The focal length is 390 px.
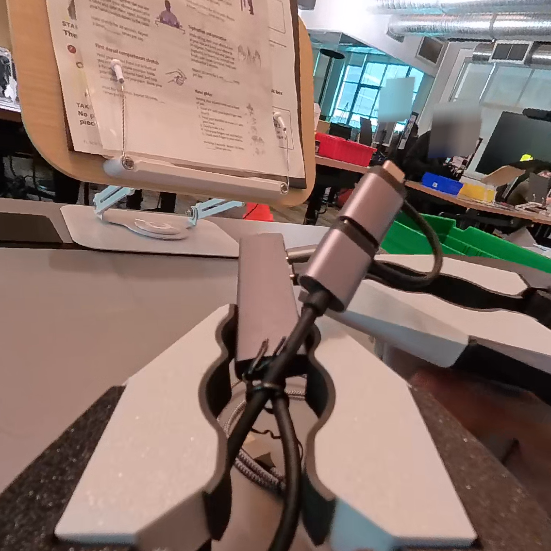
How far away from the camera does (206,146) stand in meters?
0.45

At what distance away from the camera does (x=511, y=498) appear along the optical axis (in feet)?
0.21

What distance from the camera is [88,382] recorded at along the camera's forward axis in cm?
24.4

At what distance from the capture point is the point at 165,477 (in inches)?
2.61

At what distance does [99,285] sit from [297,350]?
320 mm

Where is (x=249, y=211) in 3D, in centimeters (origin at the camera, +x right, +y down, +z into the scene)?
(-24.9, -52.9, 386.0)

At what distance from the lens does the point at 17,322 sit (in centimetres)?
28.7

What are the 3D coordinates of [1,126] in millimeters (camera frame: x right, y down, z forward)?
(-953, -485, 1466)

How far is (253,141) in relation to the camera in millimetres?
499

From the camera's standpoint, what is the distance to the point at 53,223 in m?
0.50

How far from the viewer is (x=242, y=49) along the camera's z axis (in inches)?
19.78

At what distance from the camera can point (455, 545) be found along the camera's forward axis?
0.183 ft

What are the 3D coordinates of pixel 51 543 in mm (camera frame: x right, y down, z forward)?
(-36, 43, 54)
